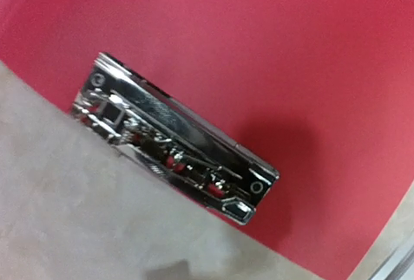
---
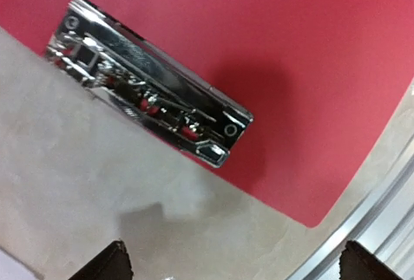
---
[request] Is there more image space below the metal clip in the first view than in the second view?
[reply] no
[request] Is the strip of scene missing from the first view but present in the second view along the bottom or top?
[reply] bottom
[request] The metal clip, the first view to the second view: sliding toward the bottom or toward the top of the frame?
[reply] toward the top
